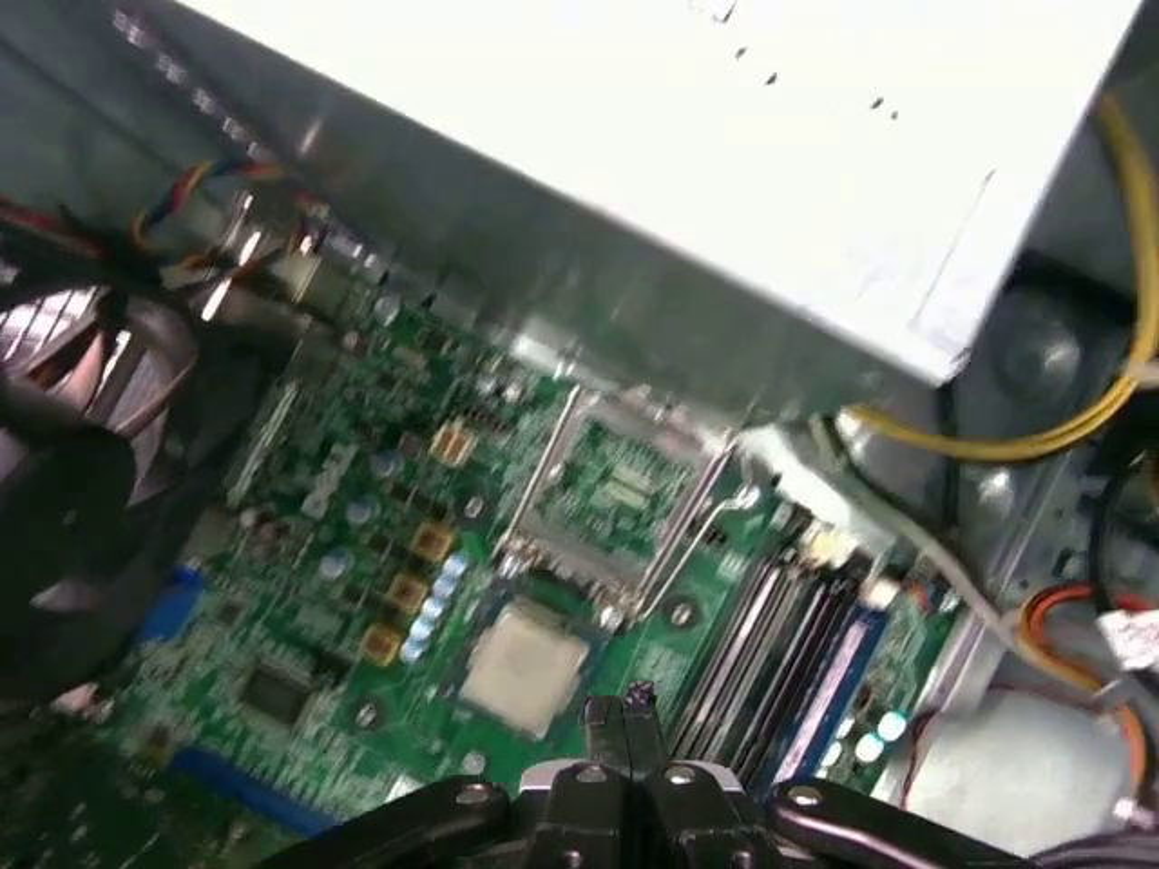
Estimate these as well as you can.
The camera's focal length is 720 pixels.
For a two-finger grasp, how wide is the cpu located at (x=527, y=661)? Approx. 3.5 centimeters.
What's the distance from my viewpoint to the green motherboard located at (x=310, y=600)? Approx. 23.1 centimeters.
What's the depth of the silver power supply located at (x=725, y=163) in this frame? Approx. 9.2 centimeters.
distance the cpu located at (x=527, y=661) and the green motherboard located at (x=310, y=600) Approx. 7.3 centimeters.
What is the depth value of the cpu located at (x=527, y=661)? Approx. 22.6 centimeters.
